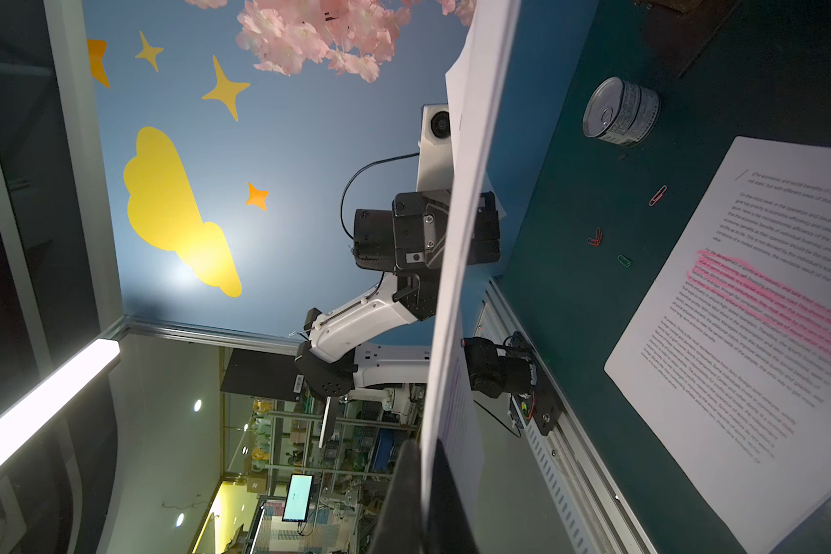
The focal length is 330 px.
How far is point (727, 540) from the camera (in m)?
0.298
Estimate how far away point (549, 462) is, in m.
0.551
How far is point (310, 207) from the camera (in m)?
0.789
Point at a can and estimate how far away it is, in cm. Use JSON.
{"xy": [621, 113], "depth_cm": 44.3}
